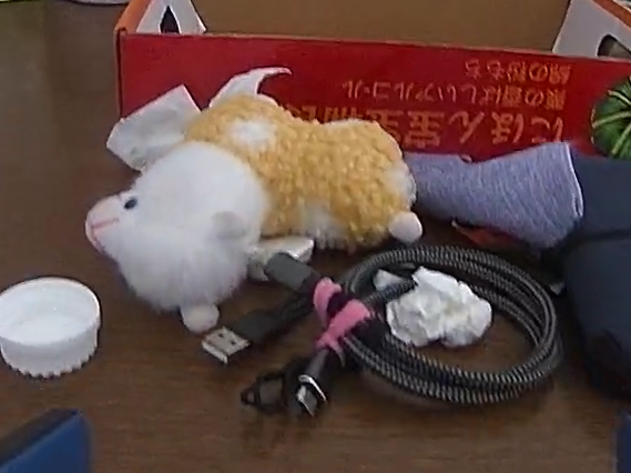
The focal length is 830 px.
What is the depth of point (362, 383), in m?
0.288
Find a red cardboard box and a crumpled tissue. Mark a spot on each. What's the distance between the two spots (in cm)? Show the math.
Red cardboard box: at (406, 106), depth ≈ 43.3 cm
Crumpled tissue: at (436, 307), depth ≈ 30.3 cm
Gap across the image ≈ 9.0 cm
Depth gap = 43.3 − 30.3 = 13.0 cm
Straight-line distance = √(gap across the image² + depth gap²) = √(9.0² + 13.0²) = 15.8 cm
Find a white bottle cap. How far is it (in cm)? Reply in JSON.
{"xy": [43, 325], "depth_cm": 27.6}
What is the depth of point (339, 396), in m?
0.282
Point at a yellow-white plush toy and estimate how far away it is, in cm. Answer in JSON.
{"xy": [250, 199], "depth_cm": 31.7}
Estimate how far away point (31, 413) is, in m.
0.257
